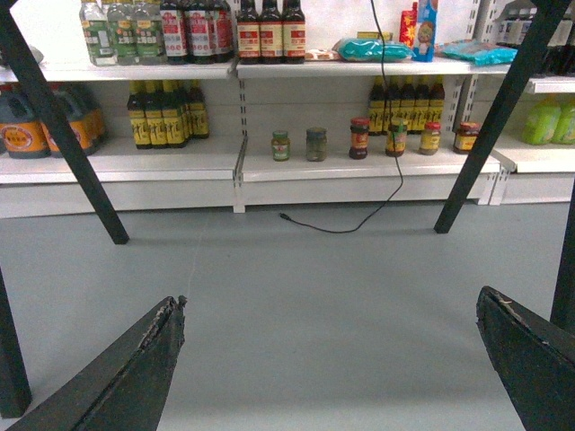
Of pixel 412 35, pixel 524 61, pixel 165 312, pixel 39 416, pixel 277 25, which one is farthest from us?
pixel 412 35

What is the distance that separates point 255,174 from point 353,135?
15.13 inches

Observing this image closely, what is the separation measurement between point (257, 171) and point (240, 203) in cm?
14.4

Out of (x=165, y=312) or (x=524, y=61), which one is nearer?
(x=165, y=312)

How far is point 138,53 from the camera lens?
1178mm

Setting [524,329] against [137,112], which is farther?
[137,112]

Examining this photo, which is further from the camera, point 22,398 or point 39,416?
point 22,398

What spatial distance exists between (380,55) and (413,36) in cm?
31.1

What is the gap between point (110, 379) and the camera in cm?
6.9

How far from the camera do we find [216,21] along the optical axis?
1.211 meters

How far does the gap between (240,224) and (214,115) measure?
0.578m

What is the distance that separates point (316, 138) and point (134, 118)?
2.323 ft

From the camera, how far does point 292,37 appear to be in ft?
3.739

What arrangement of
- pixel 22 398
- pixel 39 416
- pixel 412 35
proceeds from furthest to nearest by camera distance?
pixel 412 35 > pixel 22 398 > pixel 39 416

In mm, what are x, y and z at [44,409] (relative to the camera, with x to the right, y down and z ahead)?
(-45, 34, 64)

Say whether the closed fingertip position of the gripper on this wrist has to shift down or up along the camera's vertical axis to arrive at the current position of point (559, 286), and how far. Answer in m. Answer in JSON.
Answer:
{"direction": "down", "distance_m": 0.106}

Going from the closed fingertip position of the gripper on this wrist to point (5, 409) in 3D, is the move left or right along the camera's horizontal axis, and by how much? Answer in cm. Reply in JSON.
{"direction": "left", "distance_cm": 57.0}

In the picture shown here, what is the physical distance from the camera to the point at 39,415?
0.063 m

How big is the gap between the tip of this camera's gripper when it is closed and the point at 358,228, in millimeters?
1201

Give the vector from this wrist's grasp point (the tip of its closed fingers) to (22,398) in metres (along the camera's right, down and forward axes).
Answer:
(-0.547, 0.326, 0.607)

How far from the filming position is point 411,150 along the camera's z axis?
1445 millimetres

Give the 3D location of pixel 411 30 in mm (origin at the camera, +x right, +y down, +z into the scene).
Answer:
(439, -732, 1365)

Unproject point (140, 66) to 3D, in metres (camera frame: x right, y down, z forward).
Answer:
(-0.502, -0.504, 1.162)

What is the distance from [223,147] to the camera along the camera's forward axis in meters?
1.469

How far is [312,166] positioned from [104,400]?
1.270 meters

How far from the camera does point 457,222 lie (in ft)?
4.330

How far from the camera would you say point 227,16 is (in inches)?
48.79
